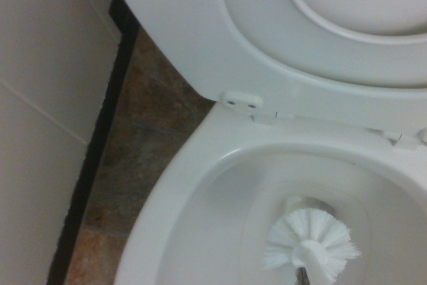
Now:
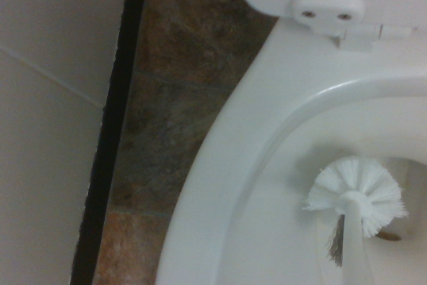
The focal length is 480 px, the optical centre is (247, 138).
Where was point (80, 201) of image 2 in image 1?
[60, 218]
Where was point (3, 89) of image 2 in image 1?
[18, 127]
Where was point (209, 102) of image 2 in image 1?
[174, 146]
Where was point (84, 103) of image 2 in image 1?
[73, 139]
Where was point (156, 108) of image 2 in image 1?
[130, 147]
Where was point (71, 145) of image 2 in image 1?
[59, 172]
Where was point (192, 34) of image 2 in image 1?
[165, 90]
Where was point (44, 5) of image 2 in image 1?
[53, 65]
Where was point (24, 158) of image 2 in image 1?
[24, 180]
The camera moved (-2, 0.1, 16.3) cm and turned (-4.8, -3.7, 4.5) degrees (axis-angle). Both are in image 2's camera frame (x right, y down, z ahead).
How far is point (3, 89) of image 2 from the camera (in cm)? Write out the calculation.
Match in image 1: (18, 127)
Lens distortion: small
With the camera's turn undone = (18, 127) rotated by (4.8, 3.7, -4.5) degrees = (52, 104)
Disparity in x = 52 - 3 = 49 px
Pixels from centre = 52 - 247 = -195 px
Depth = (focal length * move right - pixels from centre * move ahead) / disparity = (480 * (-2) - (-195) * 16.3) / 49 = (-960 - (-3178.5)) / 49 = 2218.5 / 49 = 45.3 cm
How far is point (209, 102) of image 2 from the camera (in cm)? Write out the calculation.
Match in image 1: (174, 146)
Lens distortion: small
With the camera's turn undone = (174, 146) rotated by (4.8, 3.7, -4.5) degrees = (205, 110)
Disparity in y = 110 - 102 = 8 px, too small to triangulate
Depth by eye: about 68.6 cm
